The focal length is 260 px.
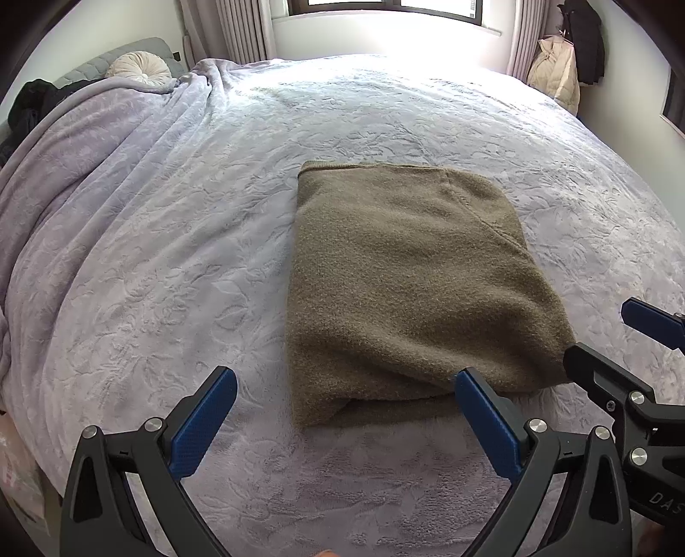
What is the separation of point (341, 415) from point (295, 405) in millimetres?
32

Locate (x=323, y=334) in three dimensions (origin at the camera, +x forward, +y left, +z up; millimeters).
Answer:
(154, 12, -24)

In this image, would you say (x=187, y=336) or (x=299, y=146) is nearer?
(x=187, y=336)

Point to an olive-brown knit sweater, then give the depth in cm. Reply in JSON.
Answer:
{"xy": [403, 274], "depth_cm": 18.2}

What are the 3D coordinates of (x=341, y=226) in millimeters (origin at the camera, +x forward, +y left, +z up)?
(207, 1, 52)

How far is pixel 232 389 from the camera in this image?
111mm

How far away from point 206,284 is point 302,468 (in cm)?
18.6

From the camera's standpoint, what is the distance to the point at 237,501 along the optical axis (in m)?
0.129

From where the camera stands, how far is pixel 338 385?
145 mm

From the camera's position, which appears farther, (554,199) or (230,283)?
(554,199)

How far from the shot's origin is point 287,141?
0.396 meters

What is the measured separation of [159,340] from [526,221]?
1.382ft

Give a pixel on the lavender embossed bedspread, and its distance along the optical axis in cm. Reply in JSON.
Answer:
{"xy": [171, 257], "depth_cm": 26.1}

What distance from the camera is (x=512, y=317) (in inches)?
5.69

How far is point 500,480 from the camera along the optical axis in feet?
0.419

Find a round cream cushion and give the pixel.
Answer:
(139, 69)

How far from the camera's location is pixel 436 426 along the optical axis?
0.157 meters

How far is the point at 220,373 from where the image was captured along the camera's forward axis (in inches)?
4.14

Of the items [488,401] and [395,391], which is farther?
[395,391]

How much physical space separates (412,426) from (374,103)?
0.604 metres
